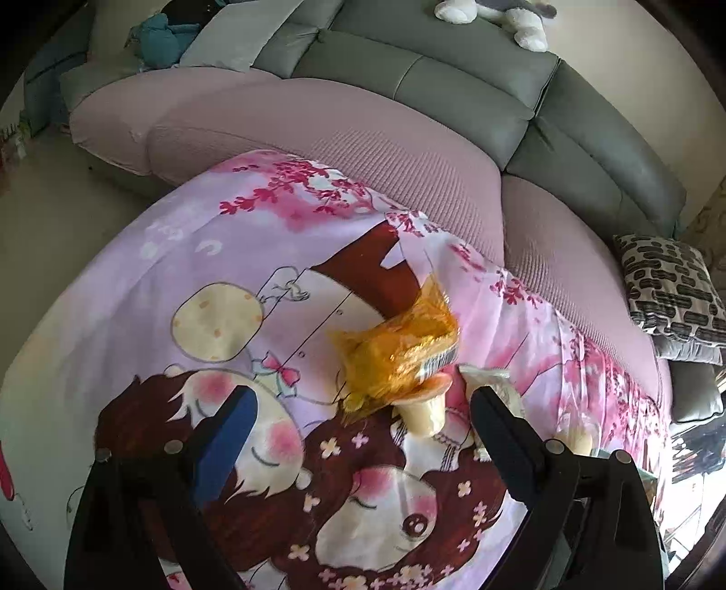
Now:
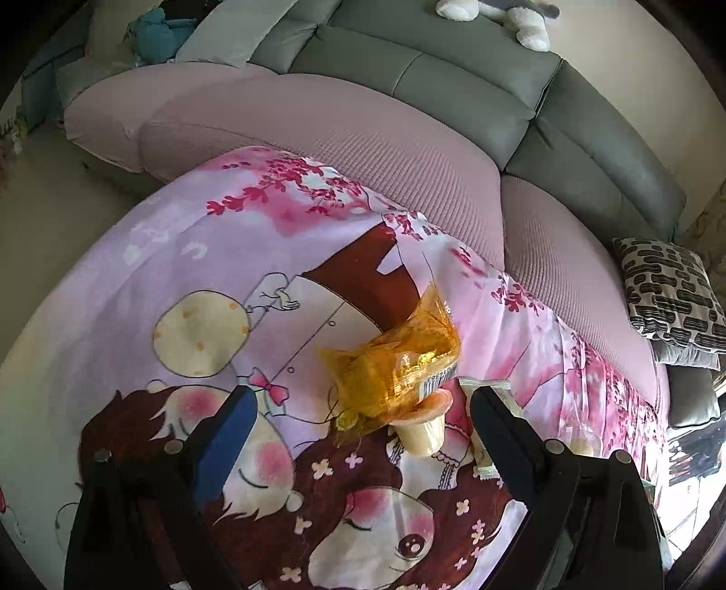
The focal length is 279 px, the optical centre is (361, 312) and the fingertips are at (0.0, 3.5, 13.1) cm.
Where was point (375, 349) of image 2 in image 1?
[379, 333]
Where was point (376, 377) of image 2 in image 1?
[380, 357]
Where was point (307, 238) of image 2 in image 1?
[314, 235]
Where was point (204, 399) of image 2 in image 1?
[221, 382]
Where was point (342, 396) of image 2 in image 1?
[350, 378]
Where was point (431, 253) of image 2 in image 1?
[432, 250]
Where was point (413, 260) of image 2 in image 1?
[415, 256]
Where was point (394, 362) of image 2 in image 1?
[396, 344]
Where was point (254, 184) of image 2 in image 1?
[263, 186]
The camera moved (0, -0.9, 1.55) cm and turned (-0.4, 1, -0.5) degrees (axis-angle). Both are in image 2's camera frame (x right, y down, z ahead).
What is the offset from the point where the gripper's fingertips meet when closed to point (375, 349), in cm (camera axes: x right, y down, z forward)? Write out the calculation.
Same point in image 1: (379, 333)
Lens distortion: small
Corrected for the turn = (379, 333) rotated by (0.4, -1, 0.5) degrees = (374, 331)
Disparity in y = 331 - 349 = -18 px
Pixels from centre = 331 - 312 = 19 px
Depth = (focal length * move down - pixels from centre * move ahead) / disparity = (279 * (-0.9) - 19 * 1.55) / (-18) = (-251.1 - 29.45) / (-18) = -280.55 / (-18) = 15.6 cm
Right of the camera = (x - centre x) * depth / focal length = (375 - 361) * 15.6 / 279 = 0.8 cm
Down from the camera = (y - centre y) * depth / focal length = (349 - 312) * 15.6 / 279 = 2.1 cm
From the fingertips = (right, down, depth) - fingertips = (0.8, 2.1, 15.6) - (0.0, 3.5, 13.1) = (0.8, -1.4, 2.5) cm
Between the fingers? no
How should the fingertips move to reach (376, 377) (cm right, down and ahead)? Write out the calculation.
Same point in image 1: (380, 357)
Lens distortion: small
Corrected for the turn = (380, 357) rotated by (0.4, -1, 0.5) degrees = (375, 355)
Disparity in y = 355 - 377 = -22 px
Pixels from centre = 355 - 312 = 43 px
Depth = (focal length * move down - pixels from centre * move ahead) / disparity = (279 * (-0.9) - 43 * 1.55) / (-22) = (-251.1 - 66.65) / (-22) = -317.75 / (-22) = 14.4 cm
Right of the camera = (x - centre x) * depth / focal length = (376 - 361) * 14.4 / 279 = 0.8 cm
Down from the camera = (y - centre y) * depth / focal length = (377 - 312) * 14.4 / 279 = 3.4 cm
From the fingertips = (right, down, depth) - fingertips = (0.8, 3.4, 14.4) - (0.0, 3.5, 13.1) = (0.8, -0.1, 1.3) cm
Between the fingers? maybe
